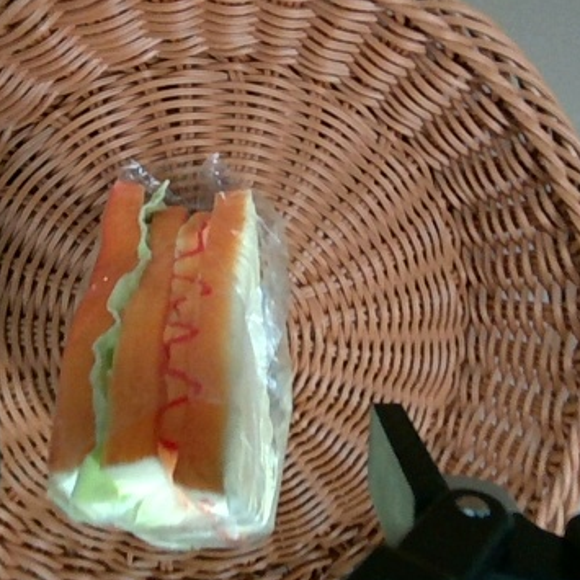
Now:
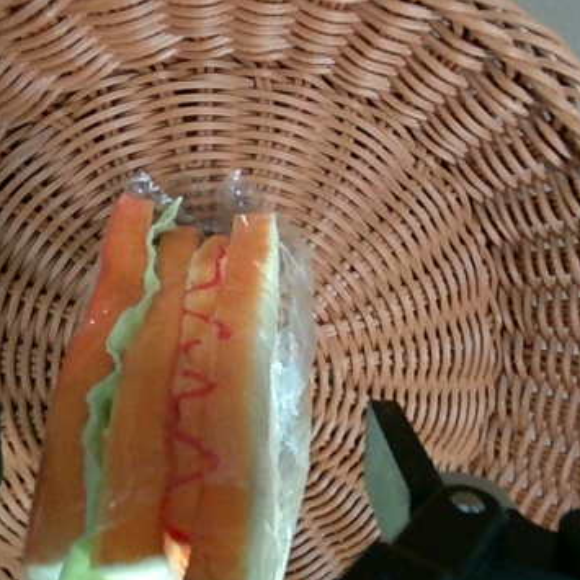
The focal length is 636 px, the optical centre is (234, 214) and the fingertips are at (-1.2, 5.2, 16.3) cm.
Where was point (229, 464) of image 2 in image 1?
[210, 389]
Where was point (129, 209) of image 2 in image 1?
[123, 194]
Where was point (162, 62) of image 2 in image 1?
[145, 63]
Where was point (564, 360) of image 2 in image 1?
[521, 307]
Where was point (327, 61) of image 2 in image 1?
[291, 52]
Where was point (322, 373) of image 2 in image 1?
[304, 330]
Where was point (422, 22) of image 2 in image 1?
[369, 13]
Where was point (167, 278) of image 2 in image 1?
[157, 249]
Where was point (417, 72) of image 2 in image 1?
[370, 58]
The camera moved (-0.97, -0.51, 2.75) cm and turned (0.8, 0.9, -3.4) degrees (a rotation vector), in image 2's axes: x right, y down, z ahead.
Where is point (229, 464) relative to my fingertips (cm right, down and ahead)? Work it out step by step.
Match in image 1: (210, 389)
Lens distortion: small
Without the rotation = (210, 389) rotated by (-0.8, -0.9, 3.4) degrees = (189, 397)
Shift in y = 397 - 464 = -67 px
Pixels from centre = 397 - 214 = 183 px
Depth = (focal length · move down - pixels from centre · move ahead) / shift = (636 · (-0.51) - 183 · 2.75) / (-67) = (-324.36 - 503.25) / (-67) = -827.61 / (-67) = 12.4 cm
Right of the camera = (x - centre x) · depth / focal length = (229 - 234) · 12.4 / 636 = -0.1 cm
Down from the camera = (y - centre y) · depth / focal length = (464 - 214) · 12.4 / 636 = 4.9 cm
From the fingertips = (right, down, depth) - fingertips = (-0.1, 4.9, 12.4) - (-1.2, 5.2, 16.3) = (1.1, -0.3, -3.9) cm
If I closed now, would that point be between the fingertips? maybe
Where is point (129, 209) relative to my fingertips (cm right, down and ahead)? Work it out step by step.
Match in image 1: (123, 194)
Lens distortion: small
Without the rotation = (123, 194) rotated by (-0.8, -0.9, 3.4) degrees = (114, 196)
Shift in x = 114 - 129 = -15 px
Pixels from centre = 114 - 234 = -120 px
Depth = (focal length · move right - pixels from centre · move ahead) / shift = (636 · (-0.97) - (-120) · 2.75) / (-15) = (-616.92 - (-330)) / (-15) = -286.92 / (-15) = 19.1 cm
Right of the camera = (x - centre x) · depth / focal length = (129 - 234) · 19.1 / 636 = -3.2 cm
Down from the camera = (y - centre y) · depth / focal length = (209 - 214) · 19.1 / 636 = -0.2 cm
From the fingertips = (right, down, depth) - fingertips = (-3.2, -0.2, 19.1) - (-1.2, 5.2, 16.3) = (-2.0, -5.4, 2.8) cm
If I closed now, would that point be between the fingertips? no
